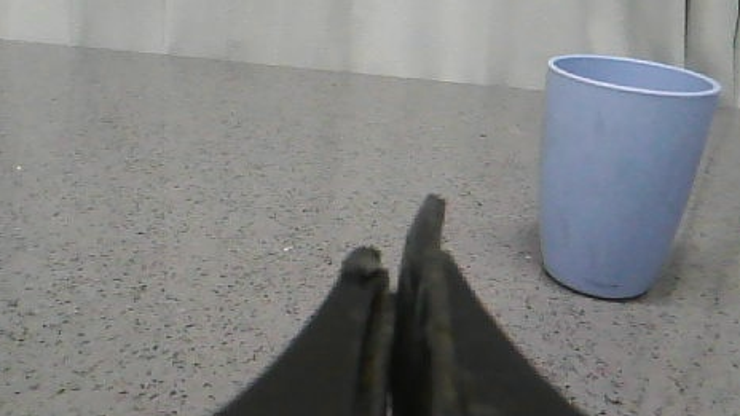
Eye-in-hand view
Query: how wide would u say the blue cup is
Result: 0.067 meters
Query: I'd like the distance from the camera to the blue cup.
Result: 0.335 meters
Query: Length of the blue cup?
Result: 0.121 meters
